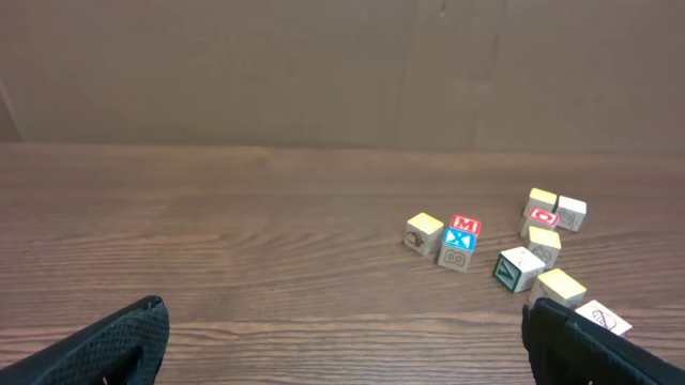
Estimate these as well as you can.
If you measured straight from point [276, 249] to point [178, 337] with a ruler, what would you get?
5 inches

If you measured straight from point [491, 320] to point [361, 86] with a ruler, what would you get?
16 inches

If you measured straight from point [64, 25] to point [202, 297] with a ruler, what would you get?
18 inches

